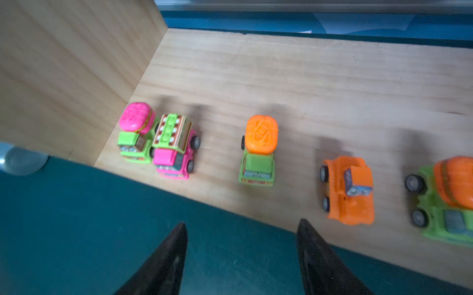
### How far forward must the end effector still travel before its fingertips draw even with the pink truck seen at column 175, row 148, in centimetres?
approximately 5.9 cm

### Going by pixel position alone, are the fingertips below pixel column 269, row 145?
yes

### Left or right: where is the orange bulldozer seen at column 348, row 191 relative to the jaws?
right

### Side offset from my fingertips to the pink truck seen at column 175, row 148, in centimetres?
left 5.1 cm

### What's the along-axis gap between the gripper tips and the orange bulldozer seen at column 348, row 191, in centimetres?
approximately 2.3 cm

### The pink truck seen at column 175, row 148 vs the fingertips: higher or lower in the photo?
higher

